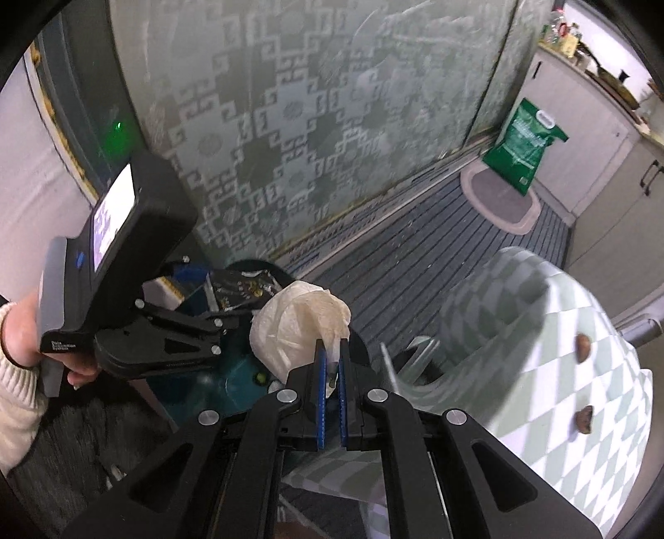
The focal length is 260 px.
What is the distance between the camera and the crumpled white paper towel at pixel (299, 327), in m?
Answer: 0.128 m
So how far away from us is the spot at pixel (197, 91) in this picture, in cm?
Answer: 16.3 cm
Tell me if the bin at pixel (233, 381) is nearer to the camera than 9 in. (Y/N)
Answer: N
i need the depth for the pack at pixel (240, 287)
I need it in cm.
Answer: 22.6 cm
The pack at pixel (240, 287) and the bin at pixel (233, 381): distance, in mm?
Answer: 357 mm
